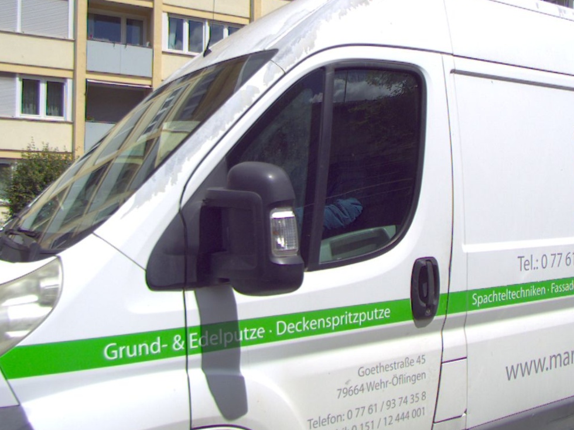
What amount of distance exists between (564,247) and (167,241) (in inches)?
70.8

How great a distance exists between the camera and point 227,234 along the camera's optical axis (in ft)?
8.25

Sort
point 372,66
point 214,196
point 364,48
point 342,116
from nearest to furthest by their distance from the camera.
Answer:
point 372,66
point 364,48
point 214,196
point 342,116

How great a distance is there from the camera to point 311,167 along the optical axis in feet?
13.3

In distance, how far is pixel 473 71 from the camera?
2.38m

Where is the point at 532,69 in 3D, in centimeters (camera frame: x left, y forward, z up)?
(-110, 254, 62)

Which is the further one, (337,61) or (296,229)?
(337,61)

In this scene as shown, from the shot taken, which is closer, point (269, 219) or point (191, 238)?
point (269, 219)

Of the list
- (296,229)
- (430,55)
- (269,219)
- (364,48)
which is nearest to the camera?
(296,229)

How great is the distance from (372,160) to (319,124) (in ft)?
6.81

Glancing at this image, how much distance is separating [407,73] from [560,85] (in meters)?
0.82

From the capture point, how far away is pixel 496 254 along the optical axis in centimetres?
238

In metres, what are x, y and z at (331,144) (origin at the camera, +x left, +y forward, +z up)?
(-0.31, 3.84, 0.46)

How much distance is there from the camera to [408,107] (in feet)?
7.39

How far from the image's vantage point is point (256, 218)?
239 cm

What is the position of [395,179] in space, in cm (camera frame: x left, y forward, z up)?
(-41, 217, 13)

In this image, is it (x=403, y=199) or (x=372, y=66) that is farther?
(x=372, y=66)

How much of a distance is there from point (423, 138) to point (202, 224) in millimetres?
1184

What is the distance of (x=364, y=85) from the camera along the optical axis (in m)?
2.68

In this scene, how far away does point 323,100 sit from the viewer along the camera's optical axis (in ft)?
9.95

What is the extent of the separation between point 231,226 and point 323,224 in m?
0.61

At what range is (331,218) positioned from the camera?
207 cm

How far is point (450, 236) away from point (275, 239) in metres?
0.64
